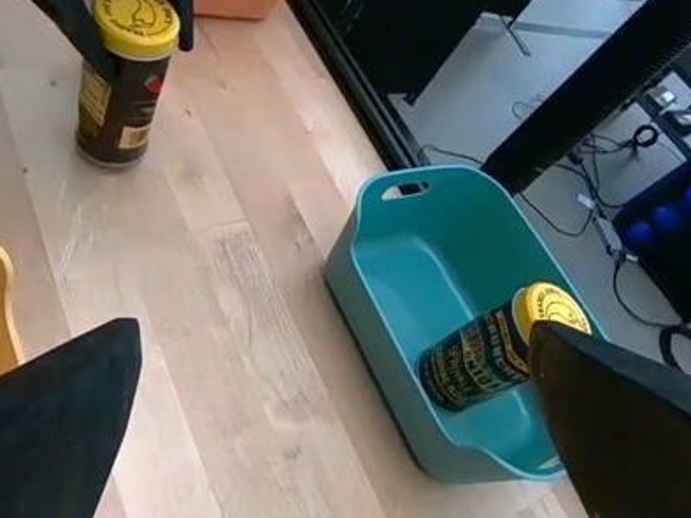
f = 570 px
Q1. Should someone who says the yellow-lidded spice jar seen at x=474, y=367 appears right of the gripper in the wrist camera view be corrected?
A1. no

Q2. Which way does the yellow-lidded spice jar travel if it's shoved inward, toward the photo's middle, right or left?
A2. left

